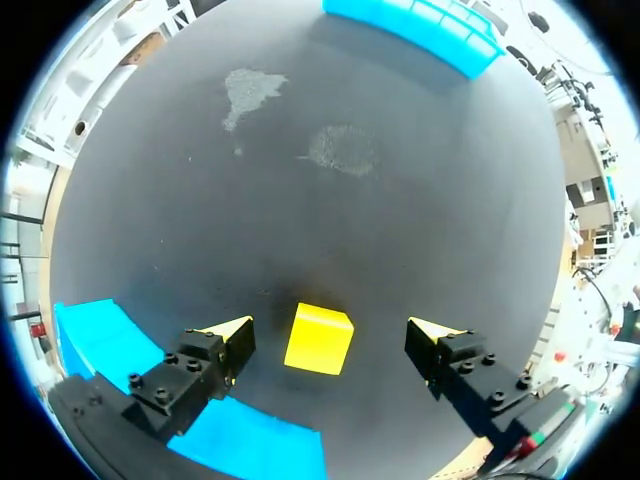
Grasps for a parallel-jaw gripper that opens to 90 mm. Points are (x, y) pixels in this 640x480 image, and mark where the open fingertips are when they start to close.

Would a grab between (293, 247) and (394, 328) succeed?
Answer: No

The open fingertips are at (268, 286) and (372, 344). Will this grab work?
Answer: Yes

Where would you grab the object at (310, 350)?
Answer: [[274, 321], [358, 340]]

